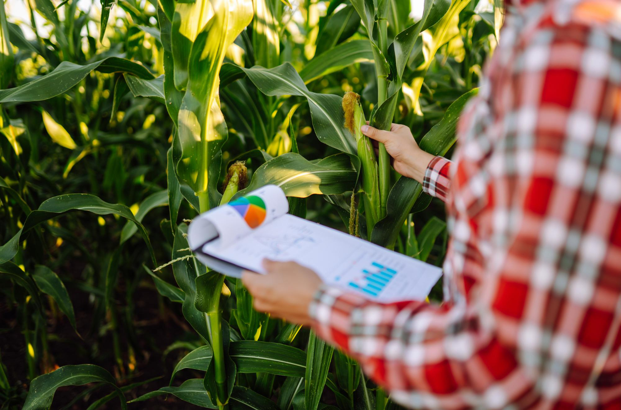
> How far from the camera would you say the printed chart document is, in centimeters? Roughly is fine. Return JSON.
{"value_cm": 70}
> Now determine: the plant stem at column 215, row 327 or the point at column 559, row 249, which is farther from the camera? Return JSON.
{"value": "plant stem at column 215, row 327"}
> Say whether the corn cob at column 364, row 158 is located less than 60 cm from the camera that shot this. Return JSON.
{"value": false}
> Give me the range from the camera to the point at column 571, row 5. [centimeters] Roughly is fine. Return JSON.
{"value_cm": 50}
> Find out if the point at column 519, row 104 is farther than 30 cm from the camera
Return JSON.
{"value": true}
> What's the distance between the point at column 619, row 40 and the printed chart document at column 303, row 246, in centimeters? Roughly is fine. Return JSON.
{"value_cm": 39}
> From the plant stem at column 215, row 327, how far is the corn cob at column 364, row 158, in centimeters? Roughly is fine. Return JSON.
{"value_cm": 37}
